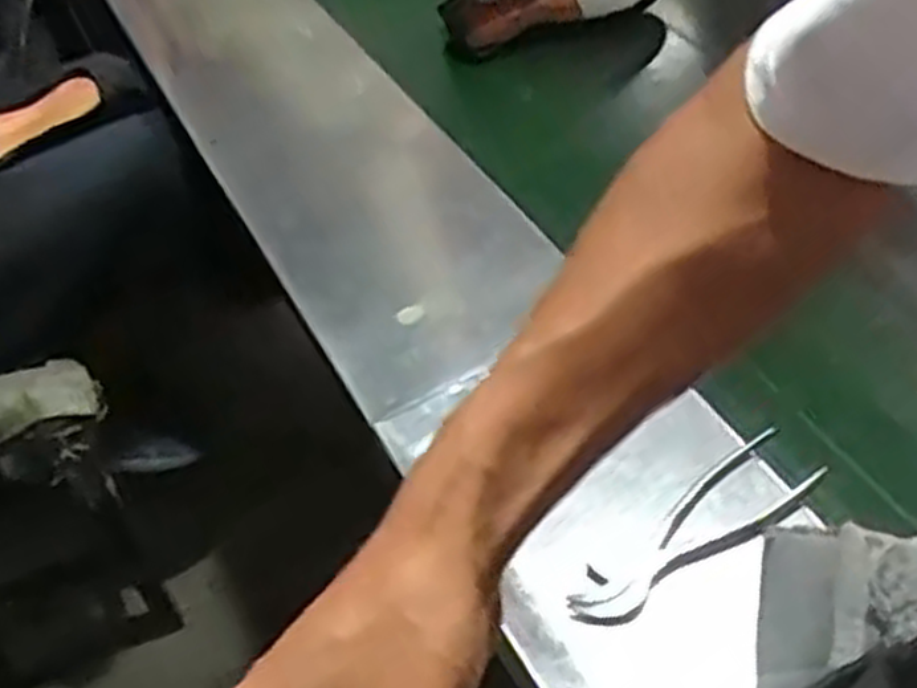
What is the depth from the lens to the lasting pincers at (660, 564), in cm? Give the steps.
Edges: (606, 626), (821, 467)
Real span across the line of sight ≈ 18.0 cm
Span in pixels = √((821 - 606)² + (626 - 467)²) = 267 px
Focal length ≈ 1070 px
Depth = focal length · real span / span in pixels = 1070 · 18.0 / 267 = 72.1 cm
